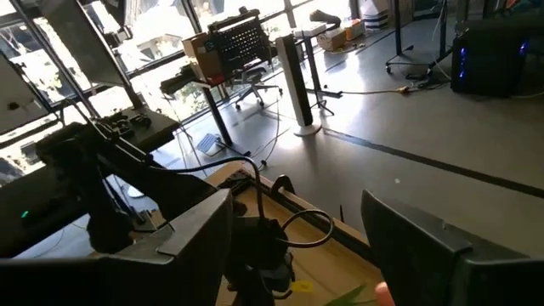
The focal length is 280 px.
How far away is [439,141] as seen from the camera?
2.108 meters

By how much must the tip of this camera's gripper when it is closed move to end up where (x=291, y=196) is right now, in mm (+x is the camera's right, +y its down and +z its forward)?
(26, 96, 621)

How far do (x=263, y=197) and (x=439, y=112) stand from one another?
2273mm

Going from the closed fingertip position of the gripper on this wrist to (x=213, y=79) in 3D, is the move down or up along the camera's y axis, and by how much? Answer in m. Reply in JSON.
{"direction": "up", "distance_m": 0.637}

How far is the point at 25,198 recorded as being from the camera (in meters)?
1.019

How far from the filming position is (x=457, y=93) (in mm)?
2600

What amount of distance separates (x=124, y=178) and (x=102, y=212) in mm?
246

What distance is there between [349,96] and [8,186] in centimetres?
294.7

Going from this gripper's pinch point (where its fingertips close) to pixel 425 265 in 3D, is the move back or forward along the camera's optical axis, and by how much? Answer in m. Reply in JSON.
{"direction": "back", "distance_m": 0.040}

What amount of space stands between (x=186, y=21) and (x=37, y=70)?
5.631 ft

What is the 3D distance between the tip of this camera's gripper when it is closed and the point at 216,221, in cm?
4.1

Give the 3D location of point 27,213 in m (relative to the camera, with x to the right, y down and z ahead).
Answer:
(-0.810, 0.196, 0.886)

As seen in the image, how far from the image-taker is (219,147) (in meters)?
3.014

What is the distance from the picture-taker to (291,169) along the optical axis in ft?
7.701

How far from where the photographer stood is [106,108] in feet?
10.526

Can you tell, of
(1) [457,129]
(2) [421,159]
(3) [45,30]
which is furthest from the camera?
(3) [45,30]

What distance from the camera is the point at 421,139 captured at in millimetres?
2194

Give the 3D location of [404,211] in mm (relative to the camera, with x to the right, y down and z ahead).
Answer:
(38, 18, 83)

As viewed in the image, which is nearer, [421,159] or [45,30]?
[421,159]

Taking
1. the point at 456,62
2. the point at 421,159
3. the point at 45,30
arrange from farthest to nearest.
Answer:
1. the point at 45,30
2. the point at 456,62
3. the point at 421,159

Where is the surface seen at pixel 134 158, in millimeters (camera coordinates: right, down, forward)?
(-212, 8, 408)

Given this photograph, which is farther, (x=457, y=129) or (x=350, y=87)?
(x=350, y=87)

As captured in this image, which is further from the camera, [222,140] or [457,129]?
[222,140]

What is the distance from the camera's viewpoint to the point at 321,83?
12.251 feet

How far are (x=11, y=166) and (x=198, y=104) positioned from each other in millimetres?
2009

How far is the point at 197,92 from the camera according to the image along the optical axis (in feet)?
12.132

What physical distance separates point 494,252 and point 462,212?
182.5 cm
